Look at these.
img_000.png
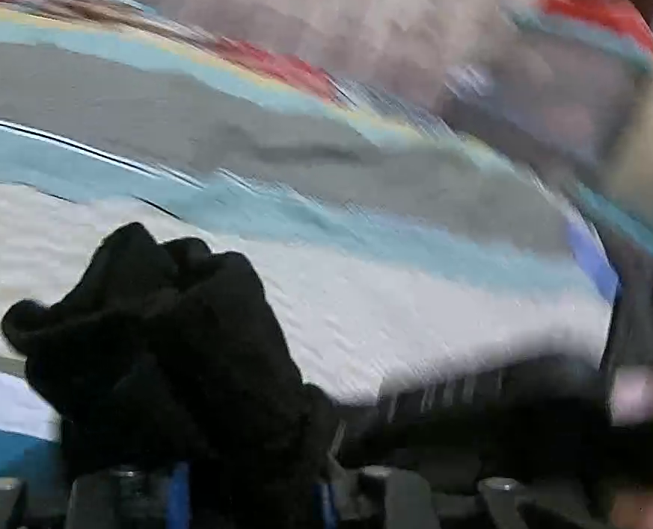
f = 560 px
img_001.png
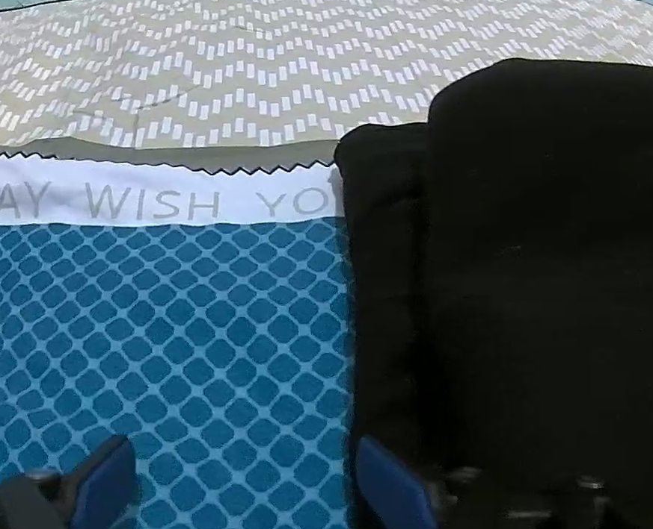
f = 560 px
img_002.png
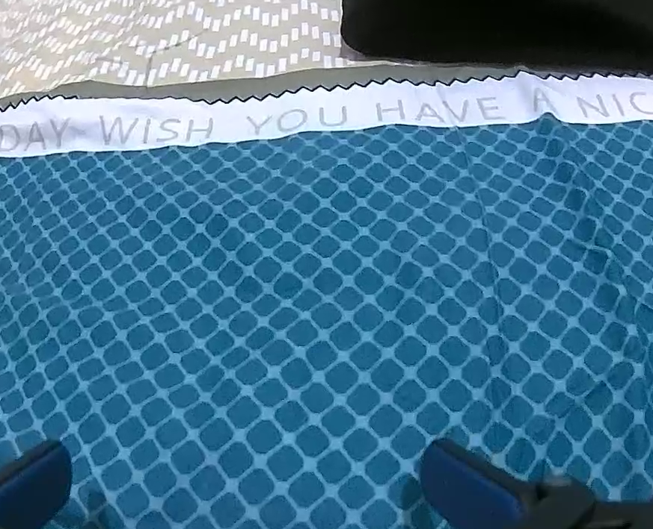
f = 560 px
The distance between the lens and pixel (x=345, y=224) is 0.234 m.
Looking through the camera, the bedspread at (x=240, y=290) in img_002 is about 0.218 m away.
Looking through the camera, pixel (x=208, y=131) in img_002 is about 0.285 m away.
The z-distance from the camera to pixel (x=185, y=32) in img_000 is 1.017 m.
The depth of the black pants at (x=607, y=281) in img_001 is 0.145 m.
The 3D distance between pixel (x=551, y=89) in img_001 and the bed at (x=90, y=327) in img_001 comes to 0.188 m.
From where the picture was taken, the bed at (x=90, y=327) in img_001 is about 0.202 m away.
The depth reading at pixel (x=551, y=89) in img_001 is 0.166 m.
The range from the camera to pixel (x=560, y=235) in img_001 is 0.155 m.
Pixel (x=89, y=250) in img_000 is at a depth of 0.456 m.
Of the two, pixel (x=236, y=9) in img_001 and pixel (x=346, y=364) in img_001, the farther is pixel (x=236, y=9) in img_001.
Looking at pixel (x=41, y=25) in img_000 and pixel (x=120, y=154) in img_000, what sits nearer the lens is pixel (x=120, y=154) in img_000.
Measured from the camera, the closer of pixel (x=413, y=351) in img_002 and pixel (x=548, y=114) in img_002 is pixel (x=413, y=351) in img_002.
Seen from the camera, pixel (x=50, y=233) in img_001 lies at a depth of 0.234 m.
